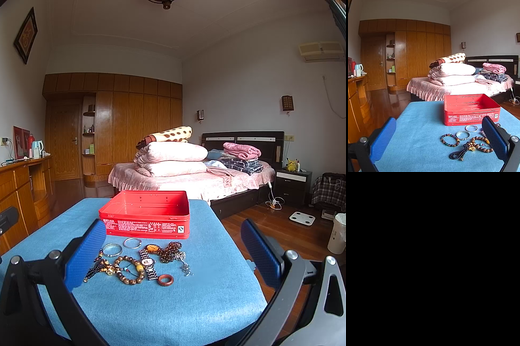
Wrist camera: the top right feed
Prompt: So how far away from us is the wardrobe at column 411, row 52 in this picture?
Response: Roughly 3.59 m

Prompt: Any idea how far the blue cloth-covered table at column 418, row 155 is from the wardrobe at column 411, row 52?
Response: Roughly 3.70 m

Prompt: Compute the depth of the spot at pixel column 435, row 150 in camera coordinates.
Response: Roughly 0.28 m

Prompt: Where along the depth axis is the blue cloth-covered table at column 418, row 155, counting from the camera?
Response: Roughly 0.26 m

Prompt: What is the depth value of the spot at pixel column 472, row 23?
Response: Roughly 3.06 m

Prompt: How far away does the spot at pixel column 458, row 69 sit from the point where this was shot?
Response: Roughly 1.51 m

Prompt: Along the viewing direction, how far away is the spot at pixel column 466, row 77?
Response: Roughly 1.61 m

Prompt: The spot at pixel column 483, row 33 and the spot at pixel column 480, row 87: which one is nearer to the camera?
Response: The spot at pixel column 480, row 87

